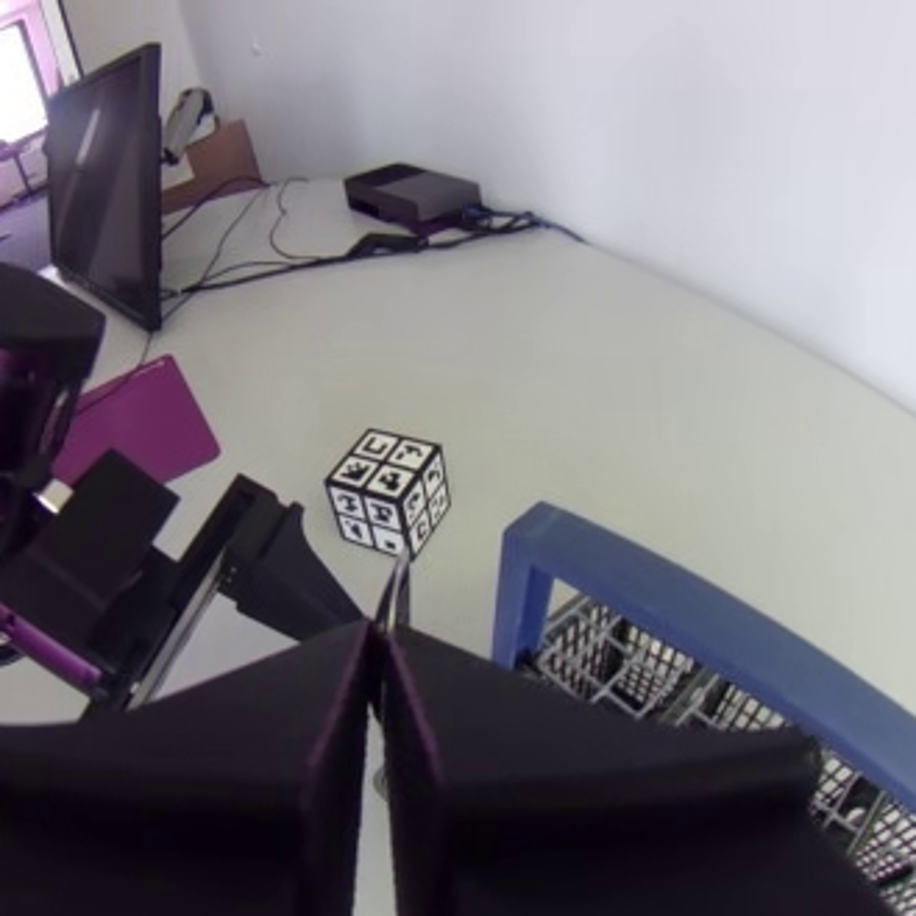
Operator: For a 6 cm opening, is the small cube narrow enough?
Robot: no
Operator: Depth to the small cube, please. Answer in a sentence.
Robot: The picture puts the small cube at a depth of 40.6 cm.
